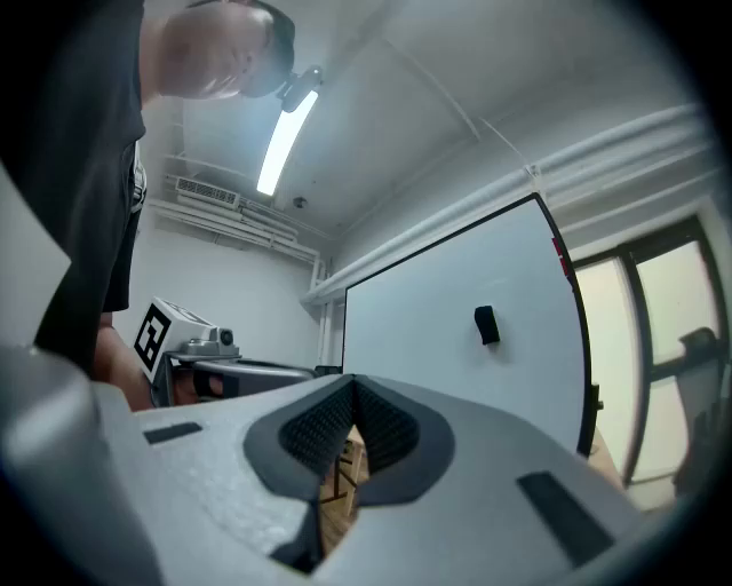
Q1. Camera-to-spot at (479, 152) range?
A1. The spot at (479, 152) lies at roughly 1.25 meters from the camera.

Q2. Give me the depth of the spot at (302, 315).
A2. Looking through the camera, the spot at (302, 315) is about 2.86 meters away.

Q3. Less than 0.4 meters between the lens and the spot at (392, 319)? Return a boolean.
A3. false

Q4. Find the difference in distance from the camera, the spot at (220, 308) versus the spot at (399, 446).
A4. Measured from the camera, the spot at (220, 308) sits behind the spot at (399, 446) by 2.04 meters.

